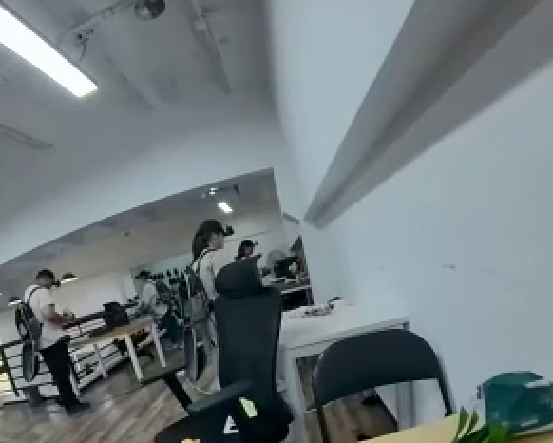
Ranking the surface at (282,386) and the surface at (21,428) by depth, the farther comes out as the surface at (21,428).
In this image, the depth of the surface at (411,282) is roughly 107cm.
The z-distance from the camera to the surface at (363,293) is 179cm.
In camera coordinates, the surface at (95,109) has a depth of 328cm.
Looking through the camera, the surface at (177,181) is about 332cm away.
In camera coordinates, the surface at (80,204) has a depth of 332cm.
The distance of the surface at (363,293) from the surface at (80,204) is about 347cm.
